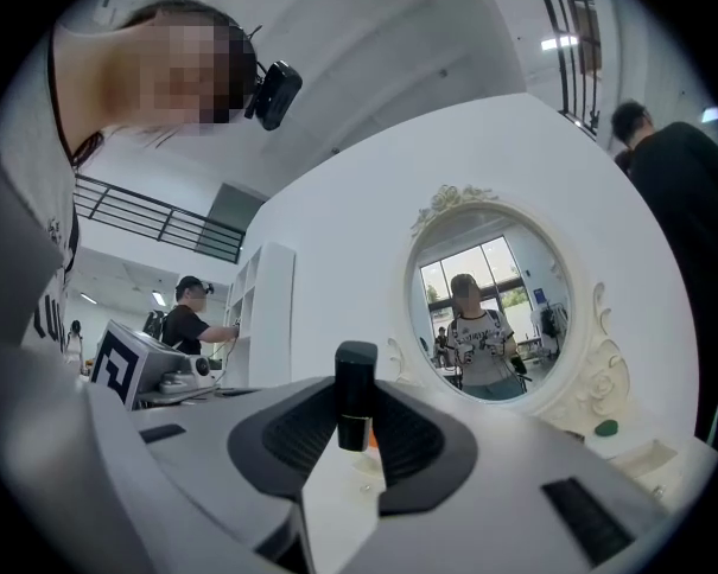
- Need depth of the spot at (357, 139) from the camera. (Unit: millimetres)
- 3260 mm
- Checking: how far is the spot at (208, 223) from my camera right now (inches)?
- 114.2 in
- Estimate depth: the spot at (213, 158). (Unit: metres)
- 2.846 m
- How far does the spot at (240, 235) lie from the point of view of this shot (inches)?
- 130.7 in
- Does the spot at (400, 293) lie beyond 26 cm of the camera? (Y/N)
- Y
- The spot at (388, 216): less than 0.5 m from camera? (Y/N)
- N
